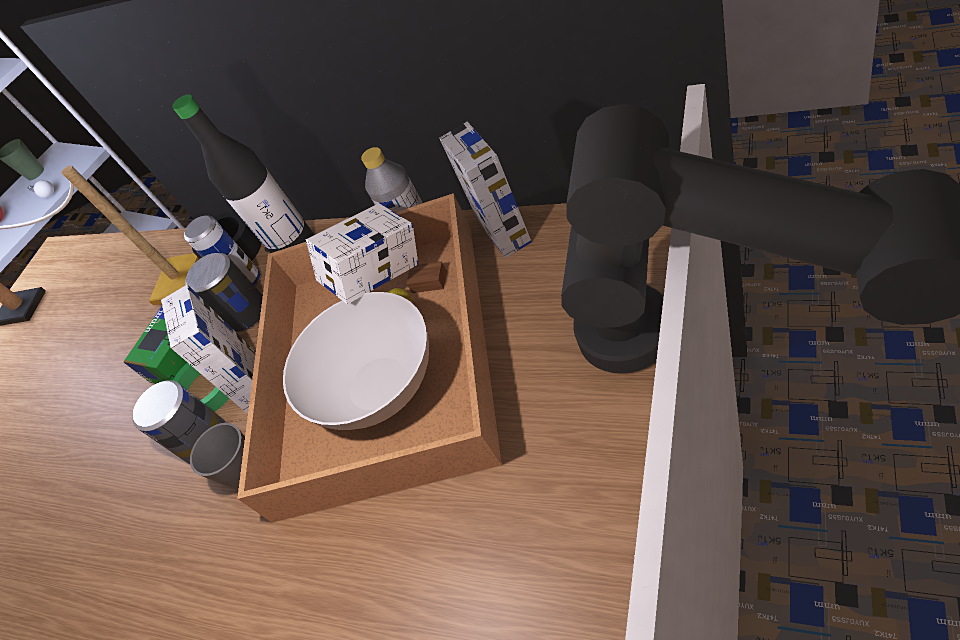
**From the camera, how far is the spot at (543, 546)?**
Approx. 0.762 meters

**hey which is further back, the spot at (201, 103) or the spot at (312, 439)**
The spot at (201, 103)

**How far is the can at (173, 417) from where the picture was taken?**
Approx. 0.906 meters

**Need depth of the spot at (100, 555) from the camera.**
Approx. 0.948 meters

**Give me the range from the camera to the box at (363, 252).**
Approx. 0.928 meters

**Which one is less deep in the scene, the spot at (232, 151) or the spot at (801, 558)?**
The spot at (232, 151)

**Looking at this photo, what's the depth of the spot at (455, 166)?**
Approx. 0.970 meters

